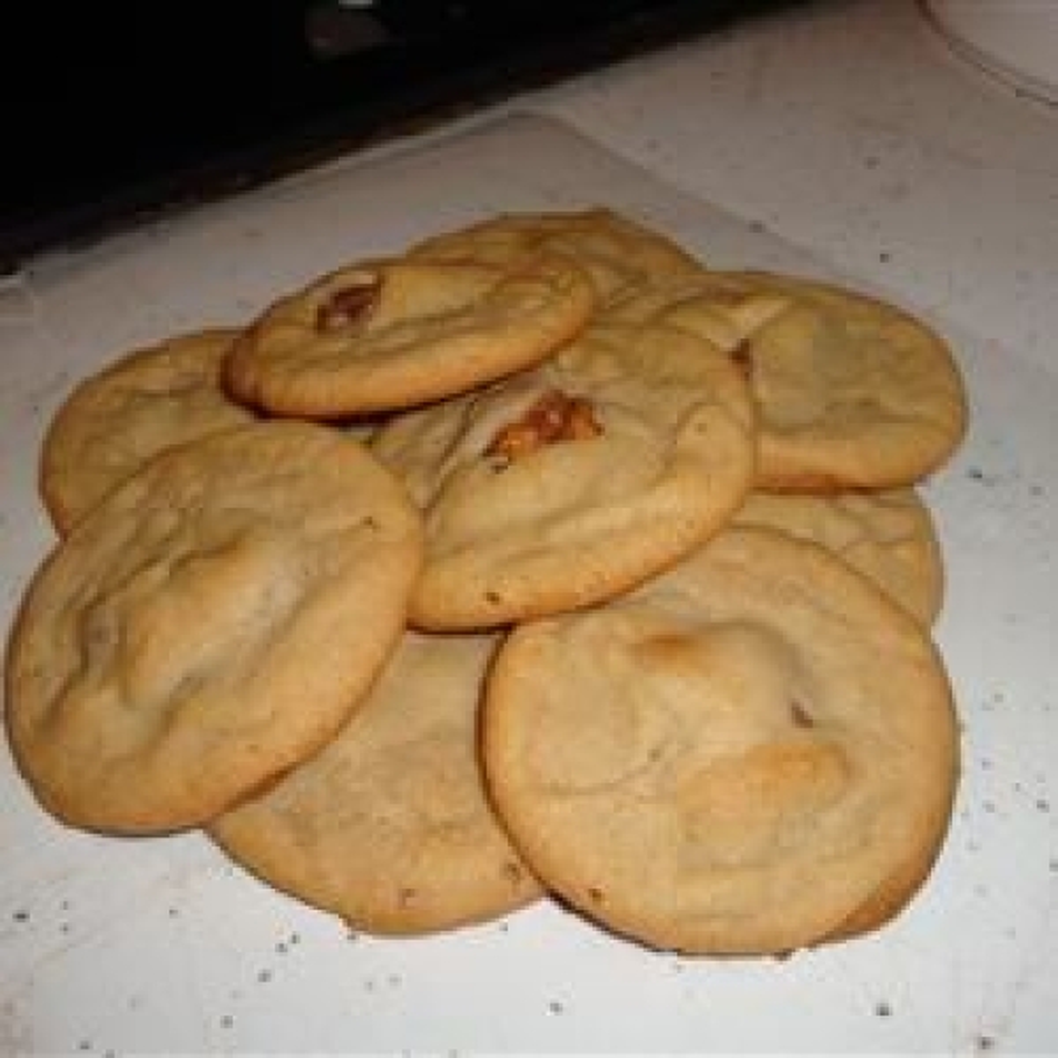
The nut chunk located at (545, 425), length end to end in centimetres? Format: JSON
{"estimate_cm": 1.9}
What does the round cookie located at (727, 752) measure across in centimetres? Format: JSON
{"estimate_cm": 7.3}
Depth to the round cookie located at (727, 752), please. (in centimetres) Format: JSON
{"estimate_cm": 31.6}
